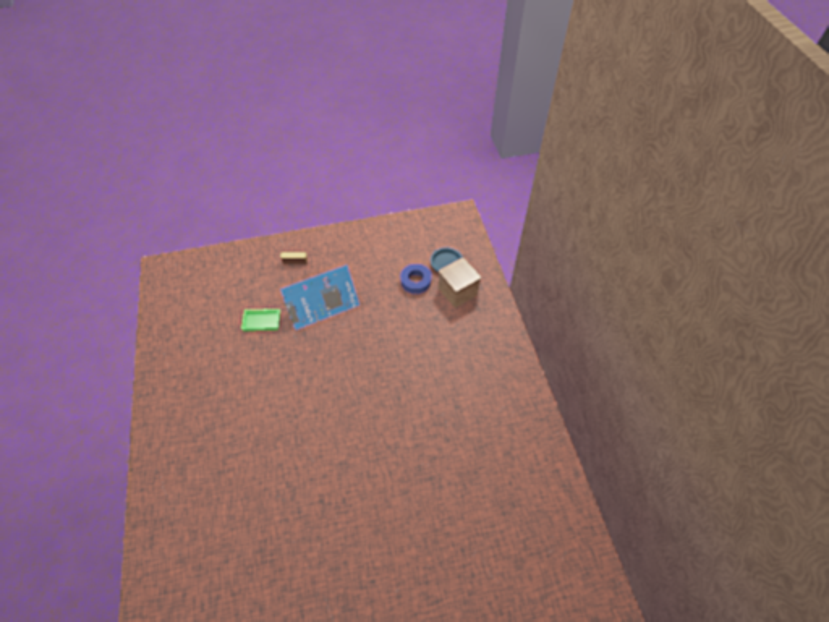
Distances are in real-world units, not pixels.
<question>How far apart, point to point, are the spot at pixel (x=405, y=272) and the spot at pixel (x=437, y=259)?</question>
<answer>3.2 inches</answer>
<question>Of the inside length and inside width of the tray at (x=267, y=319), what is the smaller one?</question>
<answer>1.4 inches</answer>
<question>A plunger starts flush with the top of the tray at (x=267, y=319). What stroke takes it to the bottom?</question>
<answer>0.3 inches</answer>
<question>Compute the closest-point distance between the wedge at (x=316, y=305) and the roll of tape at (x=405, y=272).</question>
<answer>3.7 inches</answer>
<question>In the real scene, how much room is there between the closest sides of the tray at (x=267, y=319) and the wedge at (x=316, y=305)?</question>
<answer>0.6 inches</answer>
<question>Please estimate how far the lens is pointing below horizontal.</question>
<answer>56°</answer>
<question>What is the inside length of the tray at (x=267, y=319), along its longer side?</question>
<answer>2.5 inches</answer>
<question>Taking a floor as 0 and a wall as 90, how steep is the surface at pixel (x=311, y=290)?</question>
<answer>62°</answer>
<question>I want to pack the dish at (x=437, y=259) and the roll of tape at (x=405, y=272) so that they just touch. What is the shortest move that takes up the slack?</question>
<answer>0.5 inches</answer>
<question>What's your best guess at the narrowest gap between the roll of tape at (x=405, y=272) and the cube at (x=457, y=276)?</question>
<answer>0.6 inches</answer>
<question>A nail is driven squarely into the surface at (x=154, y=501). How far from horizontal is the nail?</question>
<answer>90°</answer>
